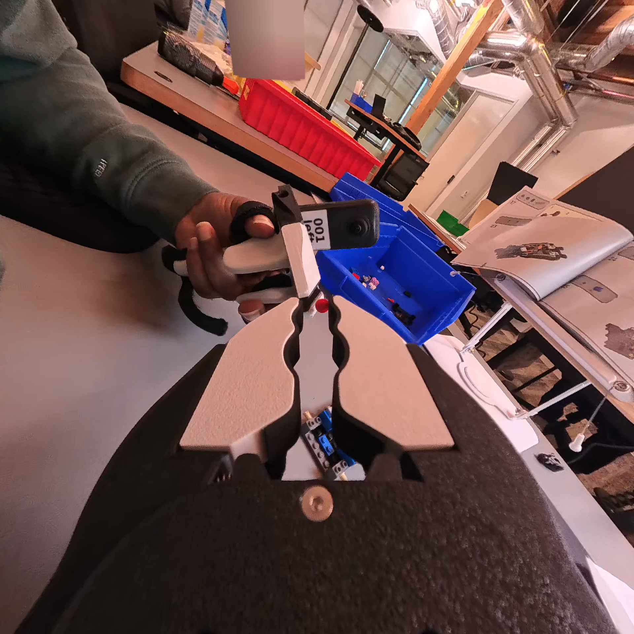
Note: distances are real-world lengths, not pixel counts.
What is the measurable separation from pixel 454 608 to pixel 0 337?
257mm

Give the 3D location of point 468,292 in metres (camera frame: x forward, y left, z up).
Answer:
(0.553, -0.315, 0.052)

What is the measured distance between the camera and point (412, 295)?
2.045 ft

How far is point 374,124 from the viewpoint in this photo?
299.4 centimetres

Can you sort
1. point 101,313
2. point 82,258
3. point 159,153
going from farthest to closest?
point 159,153, point 82,258, point 101,313

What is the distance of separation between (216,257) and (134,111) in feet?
1.828

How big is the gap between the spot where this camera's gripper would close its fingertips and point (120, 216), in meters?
0.261

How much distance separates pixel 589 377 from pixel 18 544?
520mm

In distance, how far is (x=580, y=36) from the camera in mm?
3243

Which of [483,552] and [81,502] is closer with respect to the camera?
[483,552]

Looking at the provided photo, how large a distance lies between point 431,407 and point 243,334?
6.8 cm

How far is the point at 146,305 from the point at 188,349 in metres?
0.058

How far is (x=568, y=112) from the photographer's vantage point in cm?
372.0

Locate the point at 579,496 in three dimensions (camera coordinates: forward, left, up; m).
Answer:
(0.404, -0.399, -0.272)

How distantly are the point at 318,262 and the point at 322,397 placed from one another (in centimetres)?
22.2

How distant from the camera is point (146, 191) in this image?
9.87 inches

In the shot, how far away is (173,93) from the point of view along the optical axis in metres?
0.533

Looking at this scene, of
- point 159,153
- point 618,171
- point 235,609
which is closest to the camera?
point 235,609

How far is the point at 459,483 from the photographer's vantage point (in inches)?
2.20

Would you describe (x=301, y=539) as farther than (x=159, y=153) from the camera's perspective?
No

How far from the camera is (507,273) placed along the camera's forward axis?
37.7 centimetres

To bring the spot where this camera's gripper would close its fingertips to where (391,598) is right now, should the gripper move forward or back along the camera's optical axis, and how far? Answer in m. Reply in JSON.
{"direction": "back", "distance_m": 0.105}

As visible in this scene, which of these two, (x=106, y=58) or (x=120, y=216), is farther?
(x=106, y=58)

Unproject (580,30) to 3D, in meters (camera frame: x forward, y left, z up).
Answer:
(3.240, -3.208, 3.486)

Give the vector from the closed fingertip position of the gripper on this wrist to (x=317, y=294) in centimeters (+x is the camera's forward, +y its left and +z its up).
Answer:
(1.3, 0.0, 0.5)

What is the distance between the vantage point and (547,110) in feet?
12.826

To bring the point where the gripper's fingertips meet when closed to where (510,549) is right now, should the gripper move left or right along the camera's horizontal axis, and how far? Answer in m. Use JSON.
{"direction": "right", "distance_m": 0.032}
